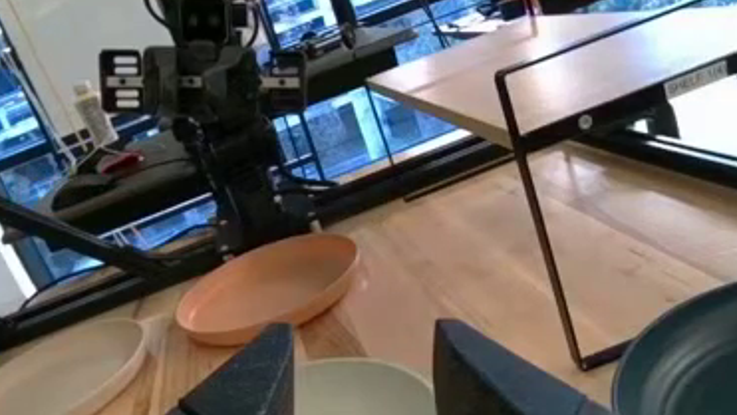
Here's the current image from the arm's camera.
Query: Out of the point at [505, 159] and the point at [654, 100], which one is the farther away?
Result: The point at [505, 159] is further.
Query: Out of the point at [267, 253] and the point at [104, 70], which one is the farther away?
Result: The point at [267, 253] is further.
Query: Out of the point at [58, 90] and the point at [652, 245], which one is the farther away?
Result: The point at [58, 90] is further.
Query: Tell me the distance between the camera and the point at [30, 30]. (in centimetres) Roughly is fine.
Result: The camera is 174 centimeters from the point at [30, 30].
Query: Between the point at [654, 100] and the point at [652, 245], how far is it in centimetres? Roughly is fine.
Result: I get 18 centimeters.
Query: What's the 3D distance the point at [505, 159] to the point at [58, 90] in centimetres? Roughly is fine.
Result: Looks like 149 centimeters.
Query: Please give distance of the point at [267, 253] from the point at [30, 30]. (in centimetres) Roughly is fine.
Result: Looks like 145 centimeters.
